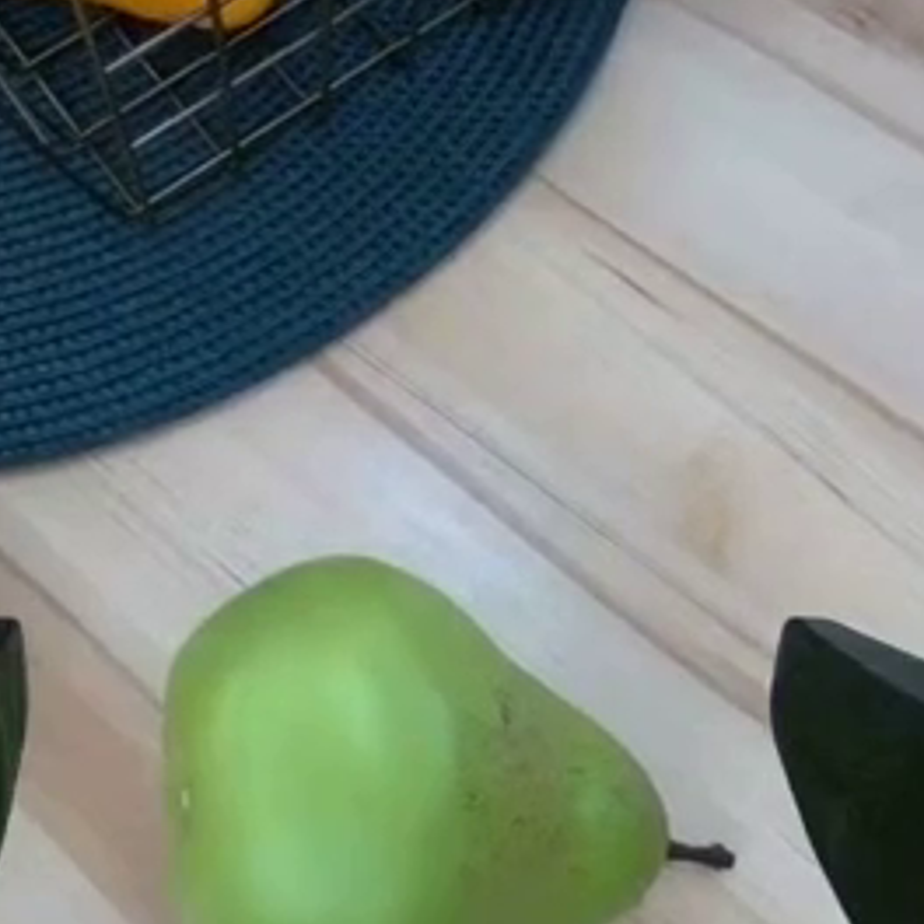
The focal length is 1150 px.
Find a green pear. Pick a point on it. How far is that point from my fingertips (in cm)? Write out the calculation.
Where the fingertips would meet: pixel (412, 678), depth ≈ 10.9 cm
Green pear: pixel (414, 813), depth ≈ 16.0 cm
Forward = object depth − fingertip depth = 16.0 − 10.9 = 5.1 cm
Right of the fingertips ≈ 0.5 cm
Down from the fingertips ≈ 2.8 cm
Straight-line distance = √(forward² + right² + down²) = √(5.1² + 0.5² + 2.8²) = 5.8 cm
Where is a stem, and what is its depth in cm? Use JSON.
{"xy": [712, 855], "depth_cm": 20.8}
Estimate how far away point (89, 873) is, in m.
0.224
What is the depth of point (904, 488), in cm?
23.0
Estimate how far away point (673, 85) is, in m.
0.270
